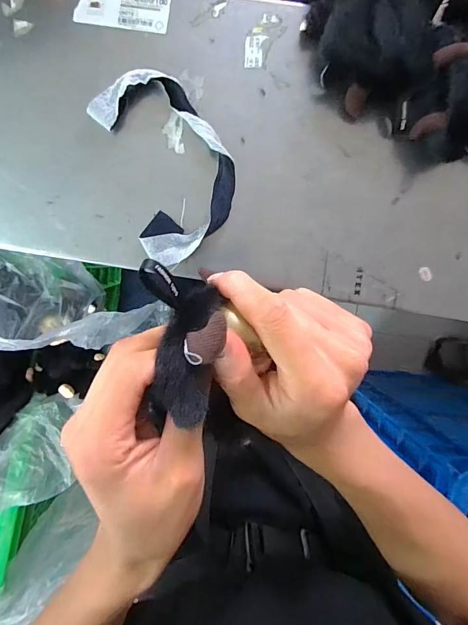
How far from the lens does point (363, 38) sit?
10.45 inches

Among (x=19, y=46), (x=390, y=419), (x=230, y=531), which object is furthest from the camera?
(x=390, y=419)

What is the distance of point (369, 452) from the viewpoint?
0.291m

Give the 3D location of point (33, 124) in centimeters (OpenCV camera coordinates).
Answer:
(-17.0, -16.0, 28.5)

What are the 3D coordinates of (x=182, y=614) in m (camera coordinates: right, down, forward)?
(-0.045, 0.242, 0.338)

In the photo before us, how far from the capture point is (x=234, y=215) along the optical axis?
0.315 metres

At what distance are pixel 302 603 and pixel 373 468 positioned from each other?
0.124 meters

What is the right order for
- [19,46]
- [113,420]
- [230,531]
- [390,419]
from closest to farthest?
1. [113,420]
2. [19,46]
3. [230,531]
4. [390,419]

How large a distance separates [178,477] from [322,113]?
0.957ft

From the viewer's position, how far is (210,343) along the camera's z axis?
17.9cm

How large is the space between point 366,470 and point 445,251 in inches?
7.32

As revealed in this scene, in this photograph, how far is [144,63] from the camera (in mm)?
288

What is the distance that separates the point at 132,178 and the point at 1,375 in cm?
29.9

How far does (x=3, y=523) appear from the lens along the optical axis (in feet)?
1.689

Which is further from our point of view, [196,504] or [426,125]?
[426,125]

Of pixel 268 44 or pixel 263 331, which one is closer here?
pixel 263 331

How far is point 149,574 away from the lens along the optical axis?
230 millimetres

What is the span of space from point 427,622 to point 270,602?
11.1 centimetres

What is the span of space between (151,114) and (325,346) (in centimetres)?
23.2

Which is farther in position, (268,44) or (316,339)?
(268,44)

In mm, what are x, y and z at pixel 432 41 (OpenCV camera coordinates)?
(144, -201, 275)

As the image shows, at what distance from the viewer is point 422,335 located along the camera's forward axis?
108.1cm

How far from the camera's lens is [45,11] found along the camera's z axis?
277 millimetres
